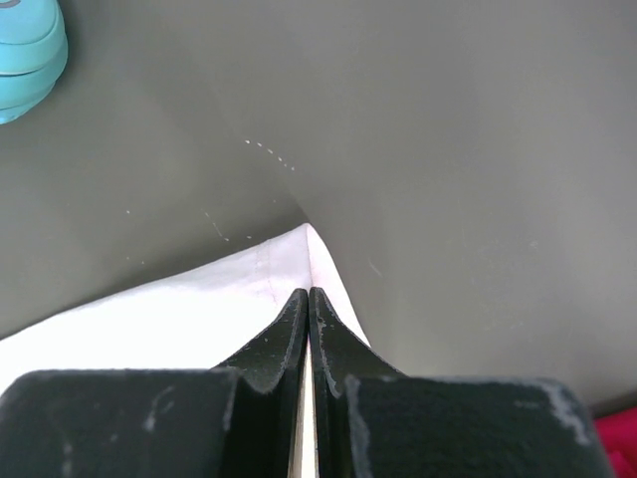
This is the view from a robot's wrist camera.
Measured from the camera, the spot at pixel <289, 20> is 180 millimetres away.
The spot at pixel <185, 297> has a depth from the camera of 190 millimetres.
From the viewpoint of this photo, the spot at pixel <77, 339> is 218 millimetres away.
In camera coordinates, the spot at pixel <190, 218> has a depth of 205 millimetres.
From the lens, the spot at pixel <46, 103> is about 197 millimetres away.
